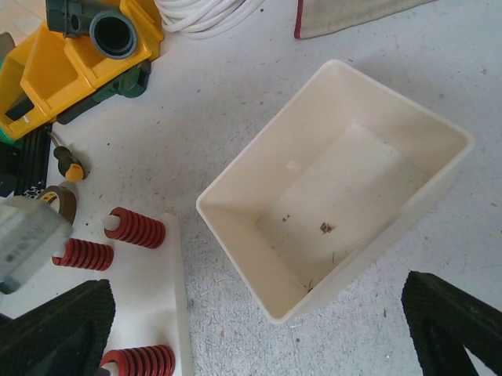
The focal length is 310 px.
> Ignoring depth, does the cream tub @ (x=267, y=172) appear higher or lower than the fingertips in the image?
higher
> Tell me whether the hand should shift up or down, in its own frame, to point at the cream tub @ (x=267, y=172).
down
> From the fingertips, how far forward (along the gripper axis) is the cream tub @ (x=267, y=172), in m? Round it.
approximately 0.15 meters
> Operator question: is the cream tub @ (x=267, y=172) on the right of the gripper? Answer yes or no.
yes
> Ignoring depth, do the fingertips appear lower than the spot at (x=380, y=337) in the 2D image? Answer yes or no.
no
